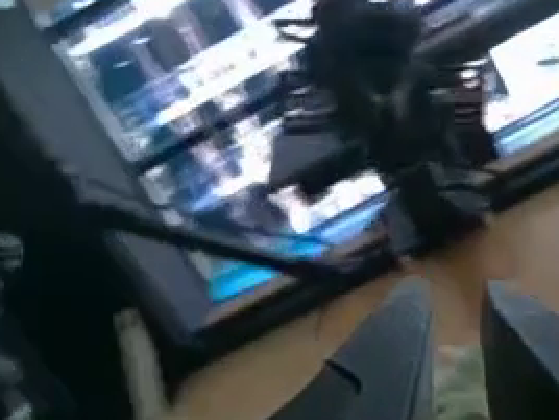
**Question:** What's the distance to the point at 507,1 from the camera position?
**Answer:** 1.2m

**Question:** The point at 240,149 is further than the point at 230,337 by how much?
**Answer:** 2.3m

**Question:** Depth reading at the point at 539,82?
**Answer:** 2.7m

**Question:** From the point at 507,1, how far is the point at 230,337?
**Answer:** 0.8m

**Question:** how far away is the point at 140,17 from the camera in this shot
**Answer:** 3.0m

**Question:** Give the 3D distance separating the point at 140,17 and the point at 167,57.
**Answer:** 0.2m

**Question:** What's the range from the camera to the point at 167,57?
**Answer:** 3.1m

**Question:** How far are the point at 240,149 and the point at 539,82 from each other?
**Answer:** 1.4m

